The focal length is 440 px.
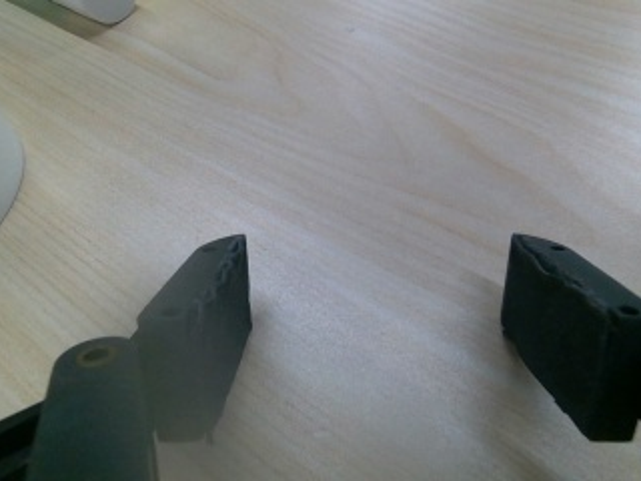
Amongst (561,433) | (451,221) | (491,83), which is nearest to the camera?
(561,433)

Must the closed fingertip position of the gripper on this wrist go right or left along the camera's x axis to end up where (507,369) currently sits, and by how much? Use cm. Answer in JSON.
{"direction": "right", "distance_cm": 3.0}

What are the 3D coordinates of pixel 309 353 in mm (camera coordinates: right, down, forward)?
(-2, 27, 104)

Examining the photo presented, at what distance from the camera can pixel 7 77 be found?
0.159m

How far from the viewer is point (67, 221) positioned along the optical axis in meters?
0.126

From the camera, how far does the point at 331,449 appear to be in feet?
0.304

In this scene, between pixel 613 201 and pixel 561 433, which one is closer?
pixel 561 433

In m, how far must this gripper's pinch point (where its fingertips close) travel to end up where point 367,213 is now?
0.018

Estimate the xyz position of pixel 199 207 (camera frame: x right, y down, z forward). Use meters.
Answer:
(-0.035, -0.009, 0.126)

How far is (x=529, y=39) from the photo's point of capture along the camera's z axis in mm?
157

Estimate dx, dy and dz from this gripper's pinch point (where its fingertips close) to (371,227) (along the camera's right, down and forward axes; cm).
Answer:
(0.0, -1.0, 0.8)

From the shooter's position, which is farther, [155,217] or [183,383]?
[155,217]

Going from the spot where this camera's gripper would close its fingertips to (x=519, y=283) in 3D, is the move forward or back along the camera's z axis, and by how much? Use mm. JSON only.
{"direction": "back", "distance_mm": 30}

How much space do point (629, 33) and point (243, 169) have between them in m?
0.152

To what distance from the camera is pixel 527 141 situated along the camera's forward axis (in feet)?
0.435

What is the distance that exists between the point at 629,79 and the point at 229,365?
6.28 inches

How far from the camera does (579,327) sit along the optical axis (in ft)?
0.210

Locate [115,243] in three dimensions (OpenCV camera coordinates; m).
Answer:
(-0.056, 0.001, 0.122)

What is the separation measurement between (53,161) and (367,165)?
0.097 meters

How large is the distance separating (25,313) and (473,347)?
0.112 meters

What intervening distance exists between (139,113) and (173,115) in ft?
0.038

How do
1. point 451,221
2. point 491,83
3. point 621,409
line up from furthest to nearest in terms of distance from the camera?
point 491,83 > point 451,221 > point 621,409

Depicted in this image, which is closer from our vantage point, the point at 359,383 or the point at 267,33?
the point at 359,383

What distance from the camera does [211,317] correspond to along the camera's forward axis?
7.3 cm

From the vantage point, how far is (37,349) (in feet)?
0.354

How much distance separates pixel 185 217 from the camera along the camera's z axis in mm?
125
